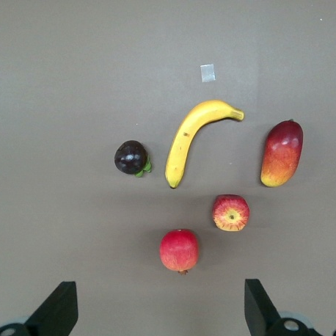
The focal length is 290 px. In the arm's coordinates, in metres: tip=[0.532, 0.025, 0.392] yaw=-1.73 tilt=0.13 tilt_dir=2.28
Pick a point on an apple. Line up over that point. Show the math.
Apple: pixel (231, 213)
Going straight down, the gripper lands at: (191, 173)
Offset right in the picture ≈ 0.072 m
Offset up in the picture ≈ -0.062 m
Picture right, in the arm's axes = (cos(yaw), sin(yaw)) = (cos(-1.73), sin(-1.73)) = (-0.159, -0.987)
Picture up, in the arm's axes = (-sin(yaw), cos(yaw)) = (0.987, -0.159)
Move = offset right · picture right + offset up · picture up = 0.072 · (-0.159, -0.987) + (-0.062) · (0.987, -0.159) = (-0.073, -0.061) m
New position = tip + move = (0.532, 0.025) + (-0.073, -0.061) = (0.459, -0.036) m
Distance to move = √((-0.073)² + (-0.061)²) = 0.095 m
Lined up to begin with (within 0.02 m)? 0.095 ≥ 0.02, so no
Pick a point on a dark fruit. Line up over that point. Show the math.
Dark fruit: pixel (131, 158)
Going straight down, the gripper lands at: (191, 173)
Offset right in the picture ≈ -0.104 m
Offset up in the picture ≈ 0.038 m
Picture right, in the arm's axes = (cos(yaw), sin(yaw)) = (cos(-1.73), sin(-1.73)) = (-0.159, -0.987)
Picture up, in the arm's axes = (-sin(yaw), cos(yaw)) = (0.987, -0.159)
Move = offset right · picture right + offset up · picture up = -0.104 · (-0.159, -0.987) + 0.038 · (0.987, -0.159) = (0.054, 0.097) m
New position = tip + move = (0.532, 0.025) + (0.054, 0.097) = (0.586, 0.122) m
Distance to move = √(0.054² + 0.097²) = 0.111 m
Lined up to begin with (within 0.02 m)? 0.111 ≥ 0.02, so no
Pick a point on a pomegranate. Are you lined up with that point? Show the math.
Pomegranate: pixel (179, 249)
Going straight down, the gripper lands at: (191, 173)
Offset right in the picture ≈ -0.021 m
Offset up in the picture ≈ -0.132 m
Picture right, in the arm's axes = (cos(yaw), sin(yaw)) = (cos(-1.73), sin(-1.73)) = (-0.159, -0.987)
Picture up, in the arm's axes = (-sin(yaw), cos(yaw)) = (0.987, -0.159)
Move = offset right · picture right + offset up · picture up = -0.021 · (-0.159, -0.987) + (-0.132) · (0.987, -0.159) = (-0.127, 0.042) m
New position = tip + move = (0.532, 0.025) + (-0.127, 0.042) = (0.405, 0.067) m
Distance to move = √((-0.127)² + 0.042²) = 0.134 m
Lined up (within 0.02 m)? 0.134 ≥ 0.02, so no
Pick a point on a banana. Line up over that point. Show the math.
Banana: pixel (186, 135)
Going straight down, the gripper lands at: (191, 173)
Offset right in the picture ≈ -0.007 m
Offset up in the picture ≈ 0.075 m
Picture right, in the arm's axes = (cos(yaw), sin(yaw)) = (cos(-1.73), sin(-1.73)) = (-0.159, -0.987)
Picture up, in the arm's axes = (-sin(yaw), cos(yaw)) = (0.987, -0.159)
Move = offset right · picture right + offset up · picture up = -0.007 · (-0.159, -0.987) + 0.075 · (0.987, -0.159) = (0.075, -0.005) m
New position = tip + move = (0.532, 0.025) + (0.075, -0.005) = (0.607, 0.020) m
Distance to move = √(0.075² + (-0.005)²) = 0.075 m
Lined up to begin with (within 0.02 m)? 0.075 ≥ 0.02, so no
